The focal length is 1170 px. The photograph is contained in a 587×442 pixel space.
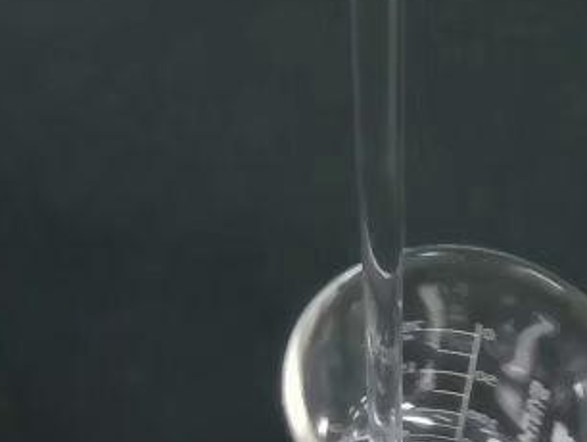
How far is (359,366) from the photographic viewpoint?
10.36 inches

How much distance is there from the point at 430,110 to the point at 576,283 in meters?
0.084

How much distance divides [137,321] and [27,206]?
63mm

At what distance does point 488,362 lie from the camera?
27.4cm

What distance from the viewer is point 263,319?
1.177ft

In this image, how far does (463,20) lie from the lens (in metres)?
0.449

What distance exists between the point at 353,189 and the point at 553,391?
0.143m

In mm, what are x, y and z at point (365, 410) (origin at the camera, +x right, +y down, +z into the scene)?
(16, 44, 278)

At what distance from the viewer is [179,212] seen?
0.387 m

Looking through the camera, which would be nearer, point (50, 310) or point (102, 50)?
point (50, 310)

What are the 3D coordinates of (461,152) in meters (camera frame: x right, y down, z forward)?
(0.057, -0.023, 0.404)

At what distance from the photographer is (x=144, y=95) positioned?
424 mm

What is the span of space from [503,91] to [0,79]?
0.604 feet

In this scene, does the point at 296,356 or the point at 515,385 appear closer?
the point at 296,356

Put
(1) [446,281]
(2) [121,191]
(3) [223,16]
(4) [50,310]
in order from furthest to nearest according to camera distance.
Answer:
1. (3) [223,16]
2. (2) [121,191]
3. (4) [50,310]
4. (1) [446,281]

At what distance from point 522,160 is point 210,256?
111 mm

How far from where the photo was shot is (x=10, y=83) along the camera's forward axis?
0.428m

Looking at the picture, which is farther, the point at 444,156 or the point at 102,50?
the point at 102,50

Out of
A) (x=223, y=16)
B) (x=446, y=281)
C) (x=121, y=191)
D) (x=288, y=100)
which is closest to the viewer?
(x=446, y=281)

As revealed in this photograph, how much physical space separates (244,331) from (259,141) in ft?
0.265

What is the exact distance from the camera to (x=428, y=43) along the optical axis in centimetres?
44.1

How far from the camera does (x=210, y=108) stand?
0.419 meters

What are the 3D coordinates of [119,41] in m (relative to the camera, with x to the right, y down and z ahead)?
(-0.067, -0.069, 0.443)
